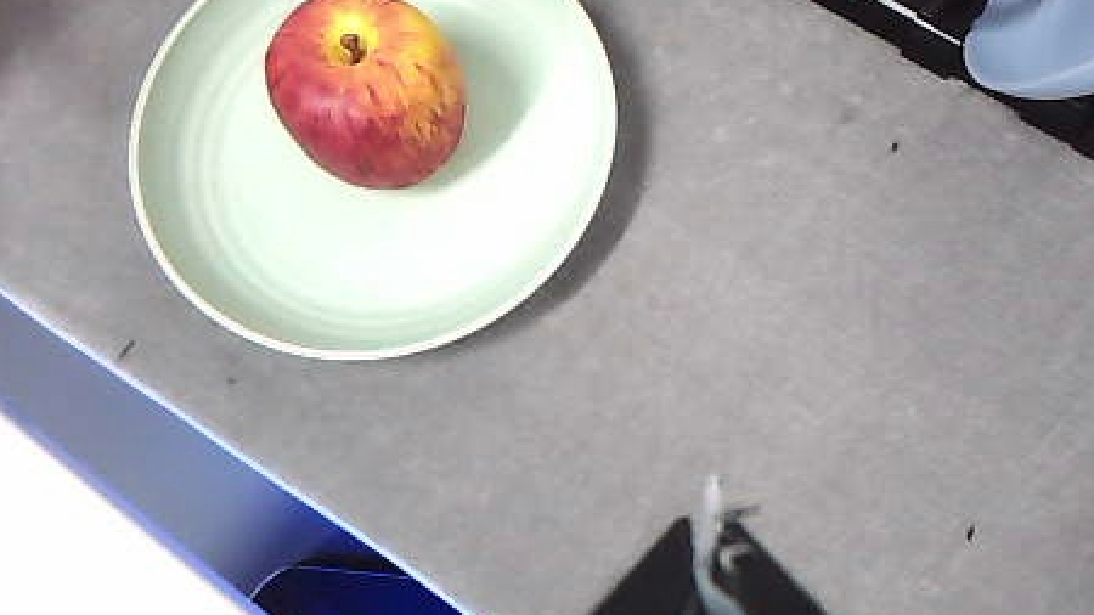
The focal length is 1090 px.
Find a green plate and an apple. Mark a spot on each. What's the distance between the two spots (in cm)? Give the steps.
Green plate: pixel (319, 266), depth: about 45.4 cm
Apple: pixel (363, 76), depth: about 40.5 cm
Gap across the image: about 7.5 cm
Depth gap = 45.4 - 40.5 = 4.9 cm
Total distance = sqrt(gap across the image^2 + depth gap^2) = sqrt(7.5^2 + 4.9^2) = 9.0 cm
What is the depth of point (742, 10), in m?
0.49
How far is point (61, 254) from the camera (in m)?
0.46
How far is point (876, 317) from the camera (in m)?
0.45
